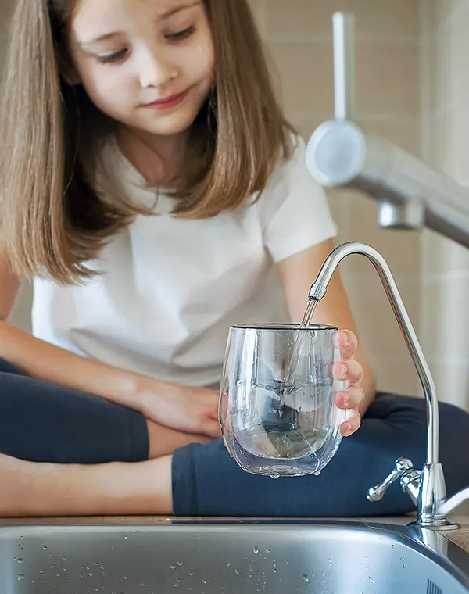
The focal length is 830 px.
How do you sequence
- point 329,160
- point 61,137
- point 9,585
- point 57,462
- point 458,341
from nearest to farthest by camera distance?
point 329,160, point 9,585, point 57,462, point 61,137, point 458,341

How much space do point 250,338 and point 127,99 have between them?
64cm

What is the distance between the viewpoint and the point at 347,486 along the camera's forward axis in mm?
974

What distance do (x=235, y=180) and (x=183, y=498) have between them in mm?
507

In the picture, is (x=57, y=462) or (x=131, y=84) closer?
(x=57, y=462)

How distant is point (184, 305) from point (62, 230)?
237 millimetres

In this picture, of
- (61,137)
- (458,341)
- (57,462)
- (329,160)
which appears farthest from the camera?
(458,341)

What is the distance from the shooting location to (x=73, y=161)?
1289 millimetres

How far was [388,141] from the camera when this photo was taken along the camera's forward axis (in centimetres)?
48

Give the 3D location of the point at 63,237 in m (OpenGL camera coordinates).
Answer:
(-0.25, 0.09, -1.23)

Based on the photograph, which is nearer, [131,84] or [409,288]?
[131,84]

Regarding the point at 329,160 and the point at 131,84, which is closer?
the point at 329,160

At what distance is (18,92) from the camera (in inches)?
49.9

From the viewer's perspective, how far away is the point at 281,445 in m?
0.76

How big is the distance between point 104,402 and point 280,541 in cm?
32

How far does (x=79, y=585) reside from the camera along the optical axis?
2.79 feet

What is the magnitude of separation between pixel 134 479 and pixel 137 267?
18.1 inches

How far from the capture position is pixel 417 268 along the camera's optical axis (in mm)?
2031

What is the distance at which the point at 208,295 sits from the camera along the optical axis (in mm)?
1352

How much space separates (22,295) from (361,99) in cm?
95

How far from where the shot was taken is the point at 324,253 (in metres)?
1.26

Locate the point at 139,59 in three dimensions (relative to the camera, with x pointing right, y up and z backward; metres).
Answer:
(-0.14, 0.35, -1.24)

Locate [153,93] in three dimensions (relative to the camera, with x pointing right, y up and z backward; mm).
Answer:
(-123, 309, -1254)
